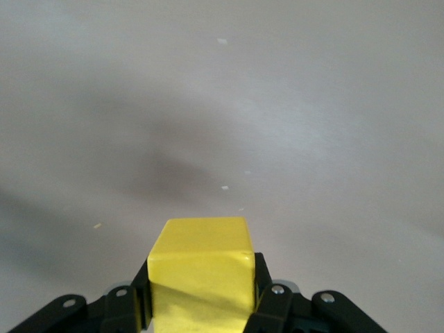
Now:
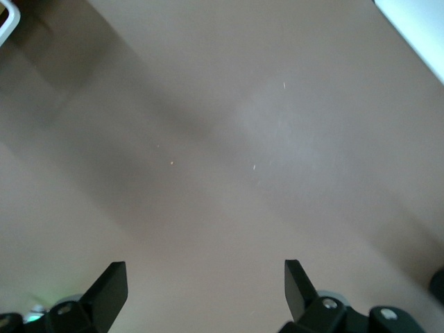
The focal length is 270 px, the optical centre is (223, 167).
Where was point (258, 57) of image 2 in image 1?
[162, 10]
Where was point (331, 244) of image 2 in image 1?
[384, 264]
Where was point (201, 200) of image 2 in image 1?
hidden
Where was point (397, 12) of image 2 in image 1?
out of view
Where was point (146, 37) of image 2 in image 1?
out of view
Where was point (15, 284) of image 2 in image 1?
out of view
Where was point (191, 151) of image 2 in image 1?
[117, 198]
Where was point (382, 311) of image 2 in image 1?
on the gripper
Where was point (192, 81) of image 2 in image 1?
[74, 88]
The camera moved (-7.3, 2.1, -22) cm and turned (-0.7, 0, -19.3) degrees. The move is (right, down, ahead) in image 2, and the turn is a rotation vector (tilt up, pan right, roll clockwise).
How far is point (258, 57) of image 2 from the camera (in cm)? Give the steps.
In image 1: (162, 10)
Lens distortion: small
Corrected for the turn = (162, 10) rotated by (0.7, 0, 19.3) degrees = (218, -6)
Parallax in y = -6 - 57 = -63 px
Pixels from centre = -6 - 167 = -173 px
Depth = (focal length * move down - pixels from centre * move ahead) / parallax = (270 * 2.1 - (-173) * (-22)) / (-63) = (567 - 3806) / (-63) = -3239 / (-63) = 51.4 cm
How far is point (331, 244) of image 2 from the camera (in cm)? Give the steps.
In image 1: (384, 264)
Lens distortion: small
Corrected for the turn = (384, 264) rotated by (0.7, 0, 19.3) degrees = (343, 308)
Parallax in y = 308 - 244 = 64 px
Pixels from centre = 308 - 167 = 141 px
Depth = (focal length * move down - pixels from centre * move ahead) / parallax = (270 * 2.1 - 141 * (-22)) / 64 = (567 - (-3102)) / 64 = 3669 / 64 = 57.3 cm
